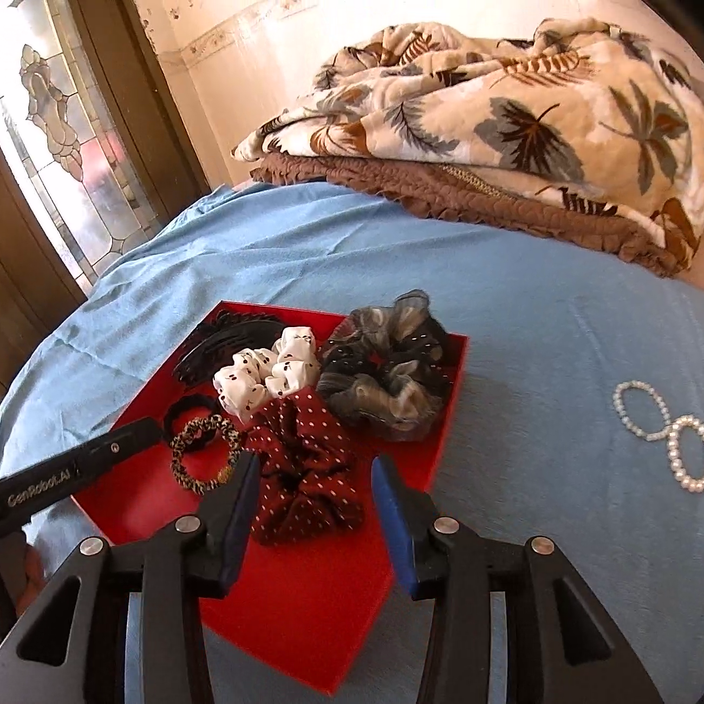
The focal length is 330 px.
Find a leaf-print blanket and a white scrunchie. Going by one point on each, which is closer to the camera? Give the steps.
Leaf-print blanket: at (411, 103), depth ≈ 34.8 cm
White scrunchie: at (258, 375), depth ≈ 24.1 cm
Compare the depths: 24.1 < 34.8
Answer: white scrunchie
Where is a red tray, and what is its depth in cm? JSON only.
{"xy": [303, 605], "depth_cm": 15.6}
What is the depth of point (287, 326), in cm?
28.0
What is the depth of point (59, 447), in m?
0.286
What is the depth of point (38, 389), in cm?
37.7
